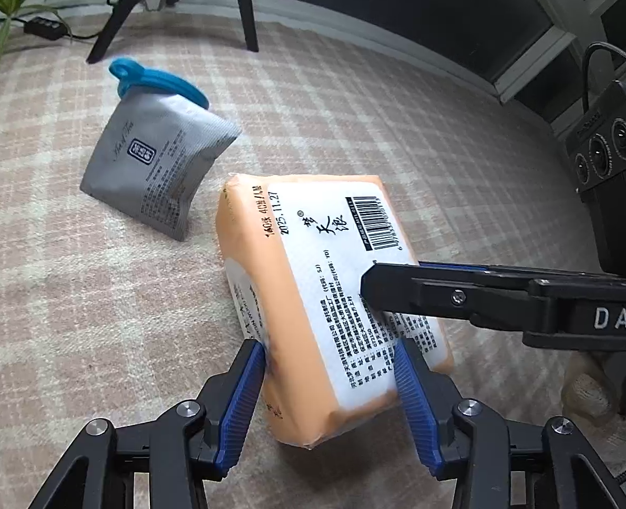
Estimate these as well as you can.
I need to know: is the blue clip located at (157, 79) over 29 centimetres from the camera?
No.
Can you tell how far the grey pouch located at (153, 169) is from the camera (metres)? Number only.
0.150
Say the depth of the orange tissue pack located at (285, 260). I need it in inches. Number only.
4.6
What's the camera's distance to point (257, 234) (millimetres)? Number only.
118
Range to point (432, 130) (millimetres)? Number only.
377
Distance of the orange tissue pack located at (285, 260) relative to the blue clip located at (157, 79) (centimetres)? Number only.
12.5
